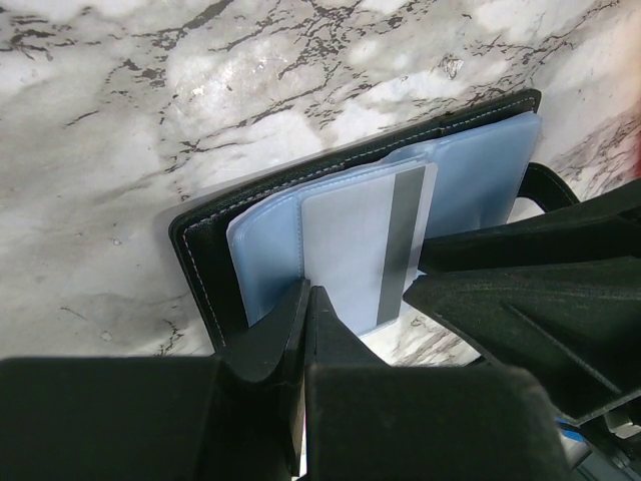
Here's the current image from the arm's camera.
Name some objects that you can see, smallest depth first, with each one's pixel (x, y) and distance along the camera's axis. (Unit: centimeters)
- black leather wallet: [197, 235], 11.3 cm
- white card: [362, 242], 14.9 cm

